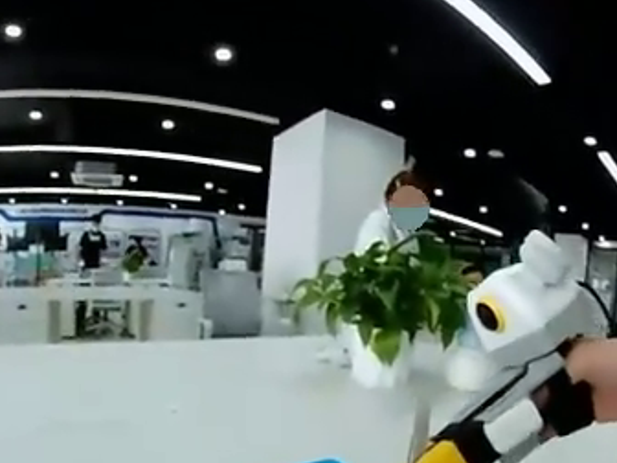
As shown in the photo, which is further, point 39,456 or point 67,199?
point 67,199

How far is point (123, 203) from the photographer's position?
4.84 metres

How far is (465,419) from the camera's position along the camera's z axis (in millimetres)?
222

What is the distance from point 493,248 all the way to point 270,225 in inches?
104.90

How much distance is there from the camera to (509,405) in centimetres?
18.4

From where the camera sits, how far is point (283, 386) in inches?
29.06

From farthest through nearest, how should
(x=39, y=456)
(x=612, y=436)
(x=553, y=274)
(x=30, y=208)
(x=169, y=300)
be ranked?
(x=30, y=208) → (x=169, y=300) → (x=612, y=436) → (x=39, y=456) → (x=553, y=274)

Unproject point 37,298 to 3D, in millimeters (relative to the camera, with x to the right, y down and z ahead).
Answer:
(-1760, 334, 2053)

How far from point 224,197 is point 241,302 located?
249.6cm

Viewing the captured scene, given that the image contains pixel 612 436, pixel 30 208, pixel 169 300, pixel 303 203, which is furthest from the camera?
pixel 30 208

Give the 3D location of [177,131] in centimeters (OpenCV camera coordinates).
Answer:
(-149.1, -122.8, 426.1)

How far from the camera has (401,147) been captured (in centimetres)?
353.7

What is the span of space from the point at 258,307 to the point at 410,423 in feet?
8.10

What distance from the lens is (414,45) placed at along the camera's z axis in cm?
245.2

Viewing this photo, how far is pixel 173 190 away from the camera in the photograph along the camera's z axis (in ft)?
16.24

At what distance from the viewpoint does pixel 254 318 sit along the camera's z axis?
2920mm

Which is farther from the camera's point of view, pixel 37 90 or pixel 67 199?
pixel 67 199

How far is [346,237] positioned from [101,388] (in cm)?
271.7

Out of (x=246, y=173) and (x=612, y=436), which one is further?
(x=246, y=173)

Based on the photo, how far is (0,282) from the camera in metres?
3.82

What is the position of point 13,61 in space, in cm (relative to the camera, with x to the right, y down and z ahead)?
(-234.7, -161.3, 231.5)

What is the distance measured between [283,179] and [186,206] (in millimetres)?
1903

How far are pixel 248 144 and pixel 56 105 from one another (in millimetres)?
2297
